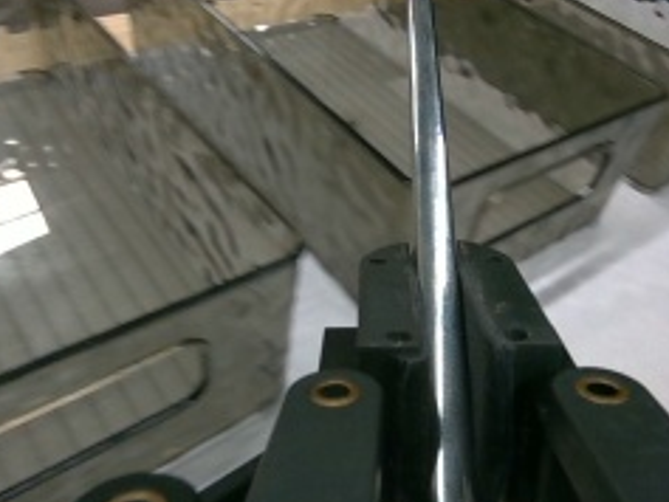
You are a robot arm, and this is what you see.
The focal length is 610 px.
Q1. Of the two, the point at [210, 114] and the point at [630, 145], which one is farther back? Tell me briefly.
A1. That would be the point at [210, 114].

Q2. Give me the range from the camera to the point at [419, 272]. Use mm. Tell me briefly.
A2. About 106 mm from the camera.

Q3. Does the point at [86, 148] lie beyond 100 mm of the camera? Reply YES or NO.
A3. YES

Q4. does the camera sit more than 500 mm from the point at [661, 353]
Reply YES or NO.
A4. NO

